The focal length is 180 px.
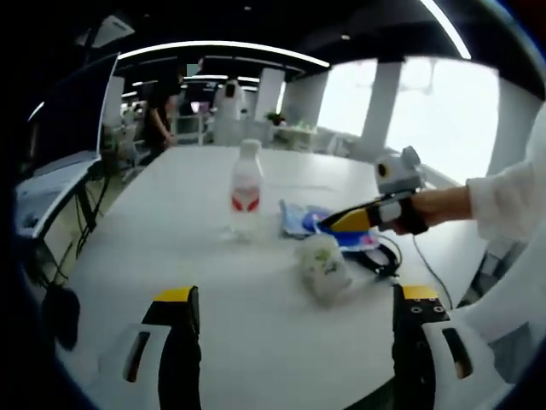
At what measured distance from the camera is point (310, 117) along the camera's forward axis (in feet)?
14.655

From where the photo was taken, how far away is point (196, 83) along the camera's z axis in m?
2.260

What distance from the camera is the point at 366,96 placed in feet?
8.938

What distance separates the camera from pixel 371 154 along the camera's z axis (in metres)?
2.813

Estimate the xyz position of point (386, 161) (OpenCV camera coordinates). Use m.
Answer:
(0.151, -0.077, 0.253)

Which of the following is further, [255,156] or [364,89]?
[364,89]

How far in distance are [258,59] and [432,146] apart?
15.414 ft

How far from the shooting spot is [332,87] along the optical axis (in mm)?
3566

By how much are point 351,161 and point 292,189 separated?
2.850 feet

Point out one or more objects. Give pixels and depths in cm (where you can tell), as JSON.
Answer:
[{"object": "tall bottle", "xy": [246, 190], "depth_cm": 28.1}, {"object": "table", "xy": [171, 231], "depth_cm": 30.4}, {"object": "blue packet", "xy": [303, 218], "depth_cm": 41.8}, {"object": "small white pot", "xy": [324, 266], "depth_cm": 23.8}, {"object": "black cable", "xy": [384, 256]}]

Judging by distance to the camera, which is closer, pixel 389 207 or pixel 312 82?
pixel 389 207

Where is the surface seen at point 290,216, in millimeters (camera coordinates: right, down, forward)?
(-1, 13, 404)

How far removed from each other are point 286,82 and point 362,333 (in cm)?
681.4

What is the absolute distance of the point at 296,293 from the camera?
25.0 centimetres

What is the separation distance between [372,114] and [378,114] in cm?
13.3

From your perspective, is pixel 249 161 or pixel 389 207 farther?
pixel 249 161

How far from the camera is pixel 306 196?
559mm

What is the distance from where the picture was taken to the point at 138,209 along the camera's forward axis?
33.0 centimetres
